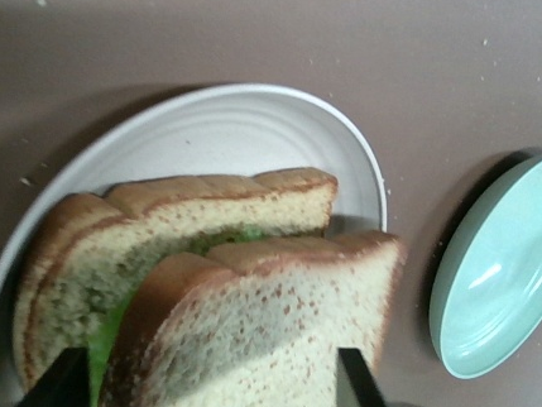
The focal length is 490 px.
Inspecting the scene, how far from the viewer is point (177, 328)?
0.529 ft

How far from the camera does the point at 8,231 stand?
0.181 meters

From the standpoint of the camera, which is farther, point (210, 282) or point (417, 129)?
point (417, 129)

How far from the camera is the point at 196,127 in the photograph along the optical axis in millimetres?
198

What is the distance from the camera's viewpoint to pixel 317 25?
229 mm

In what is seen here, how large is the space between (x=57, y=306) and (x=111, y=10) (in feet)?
0.361

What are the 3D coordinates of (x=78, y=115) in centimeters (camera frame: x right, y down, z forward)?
(-7.2, -3.3, 17.9)

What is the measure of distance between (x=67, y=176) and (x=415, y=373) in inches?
14.29

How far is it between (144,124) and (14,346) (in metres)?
0.096

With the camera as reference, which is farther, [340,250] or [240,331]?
[340,250]

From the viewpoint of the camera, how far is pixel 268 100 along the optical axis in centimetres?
21.0

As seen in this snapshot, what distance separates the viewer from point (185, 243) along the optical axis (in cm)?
20.3

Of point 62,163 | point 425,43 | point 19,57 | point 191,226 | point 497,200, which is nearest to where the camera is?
point 19,57

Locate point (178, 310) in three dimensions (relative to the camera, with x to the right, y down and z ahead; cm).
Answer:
(-3.0, 3.5, 15.9)

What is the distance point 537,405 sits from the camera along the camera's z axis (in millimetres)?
686

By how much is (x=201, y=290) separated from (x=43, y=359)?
72 mm

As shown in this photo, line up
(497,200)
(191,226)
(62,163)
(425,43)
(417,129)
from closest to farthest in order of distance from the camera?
(62,163) < (191,226) < (425,43) < (417,129) < (497,200)

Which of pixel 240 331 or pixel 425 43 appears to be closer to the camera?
pixel 240 331

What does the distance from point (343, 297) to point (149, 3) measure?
0.143 m

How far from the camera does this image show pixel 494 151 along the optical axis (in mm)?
368

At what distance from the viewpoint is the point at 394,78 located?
0.273m

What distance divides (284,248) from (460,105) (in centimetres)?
18.8

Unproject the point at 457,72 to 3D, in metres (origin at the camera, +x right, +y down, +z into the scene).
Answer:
(0.116, -0.081, 0.306)
